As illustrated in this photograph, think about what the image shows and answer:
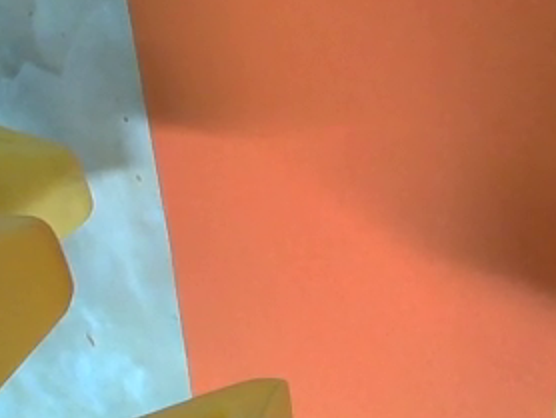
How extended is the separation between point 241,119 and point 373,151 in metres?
0.030

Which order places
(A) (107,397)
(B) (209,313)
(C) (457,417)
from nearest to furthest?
(C) (457,417), (B) (209,313), (A) (107,397)

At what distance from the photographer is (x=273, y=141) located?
5.07 inches

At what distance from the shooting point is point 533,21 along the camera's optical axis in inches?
3.31

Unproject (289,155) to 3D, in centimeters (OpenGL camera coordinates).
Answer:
(0.2, 0.9, -12.7)

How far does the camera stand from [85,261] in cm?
20.3

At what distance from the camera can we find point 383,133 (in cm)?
10.9

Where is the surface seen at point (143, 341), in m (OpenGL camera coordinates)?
(-0.030, -0.030, -0.193)

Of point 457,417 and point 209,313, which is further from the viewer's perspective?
point 209,313

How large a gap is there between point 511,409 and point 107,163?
4.06 inches

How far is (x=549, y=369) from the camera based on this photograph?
10.1 centimetres

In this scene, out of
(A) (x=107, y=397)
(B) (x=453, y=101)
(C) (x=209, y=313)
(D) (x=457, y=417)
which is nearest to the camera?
(B) (x=453, y=101)

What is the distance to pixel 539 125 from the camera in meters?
0.088

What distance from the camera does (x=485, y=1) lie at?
0.088 metres

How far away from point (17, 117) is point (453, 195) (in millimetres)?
134

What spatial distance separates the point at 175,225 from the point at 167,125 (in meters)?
0.022

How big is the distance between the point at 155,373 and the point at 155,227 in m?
0.042

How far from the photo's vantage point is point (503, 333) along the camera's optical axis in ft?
0.344

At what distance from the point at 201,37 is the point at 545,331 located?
0.242 ft

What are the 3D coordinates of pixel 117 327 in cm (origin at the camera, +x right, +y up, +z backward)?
(-3.7, -2.8, -20.2)

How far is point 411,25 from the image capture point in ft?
0.322

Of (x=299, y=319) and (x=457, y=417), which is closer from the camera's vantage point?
(x=457, y=417)
